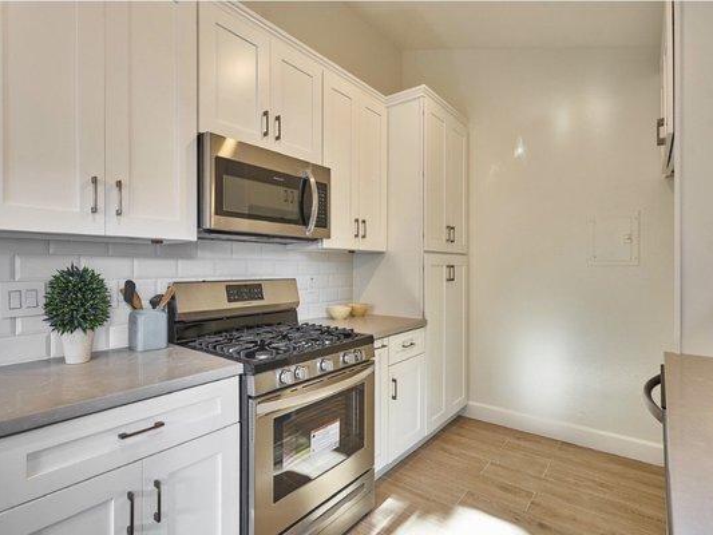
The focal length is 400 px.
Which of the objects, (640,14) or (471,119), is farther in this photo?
(471,119)

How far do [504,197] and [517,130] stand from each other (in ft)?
1.64

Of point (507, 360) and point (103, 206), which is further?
point (507, 360)

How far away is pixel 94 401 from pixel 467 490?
198 centimetres

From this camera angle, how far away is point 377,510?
6.81 feet

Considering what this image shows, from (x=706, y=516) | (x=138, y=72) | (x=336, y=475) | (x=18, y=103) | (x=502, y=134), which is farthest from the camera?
(x=502, y=134)

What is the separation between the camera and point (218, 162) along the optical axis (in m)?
1.68

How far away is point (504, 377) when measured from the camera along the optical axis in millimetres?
3119

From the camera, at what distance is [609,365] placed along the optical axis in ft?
8.96

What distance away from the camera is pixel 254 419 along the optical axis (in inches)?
56.8

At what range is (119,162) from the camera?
4.67ft

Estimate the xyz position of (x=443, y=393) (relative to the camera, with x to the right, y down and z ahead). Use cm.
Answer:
(62, 90, 286)

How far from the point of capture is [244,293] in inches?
82.6

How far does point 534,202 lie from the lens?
2.98m

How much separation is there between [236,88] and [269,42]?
0.35 metres

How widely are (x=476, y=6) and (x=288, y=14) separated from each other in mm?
1188

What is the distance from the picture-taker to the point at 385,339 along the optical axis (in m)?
2.24

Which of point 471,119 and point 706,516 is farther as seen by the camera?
point 471,119

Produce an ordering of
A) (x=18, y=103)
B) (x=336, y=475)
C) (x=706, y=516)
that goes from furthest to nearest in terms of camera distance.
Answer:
(x=336, y=475)
(x=18, y=103)
(x=706, y=516)

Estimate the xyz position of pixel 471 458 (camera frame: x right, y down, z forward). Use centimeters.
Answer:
(75, 123, 261)

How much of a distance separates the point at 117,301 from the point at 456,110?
2660 millimetres

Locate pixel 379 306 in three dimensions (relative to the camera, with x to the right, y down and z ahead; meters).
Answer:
(0.16, 0.28, 2.82)

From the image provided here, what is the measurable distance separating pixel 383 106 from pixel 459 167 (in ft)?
2.50
